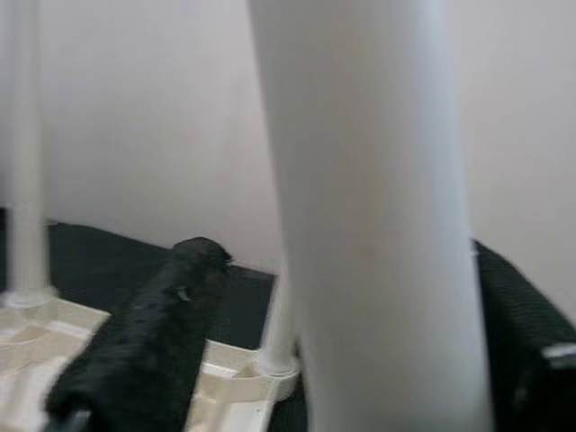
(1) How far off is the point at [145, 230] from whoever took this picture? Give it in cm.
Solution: 79.3 cm
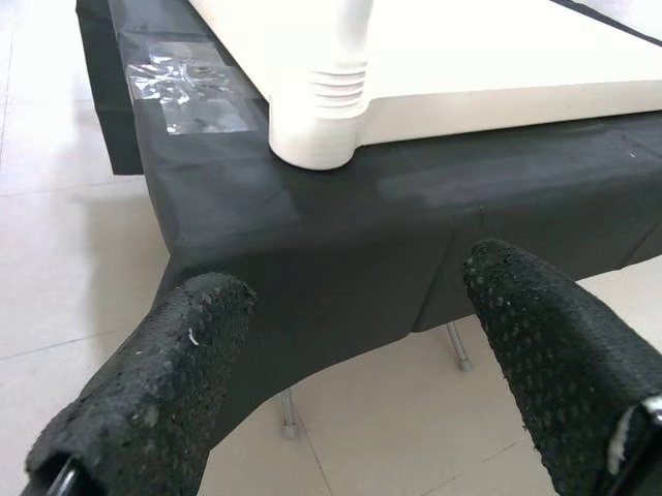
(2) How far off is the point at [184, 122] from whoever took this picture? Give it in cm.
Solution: 28.7 cm
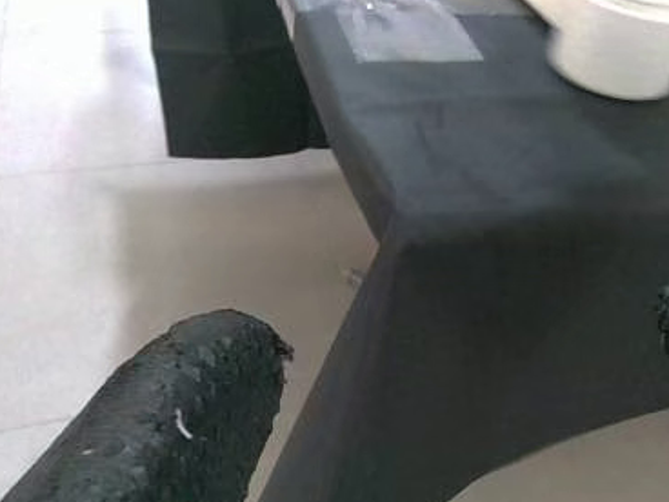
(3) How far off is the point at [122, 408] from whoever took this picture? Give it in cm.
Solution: 7.4 cm
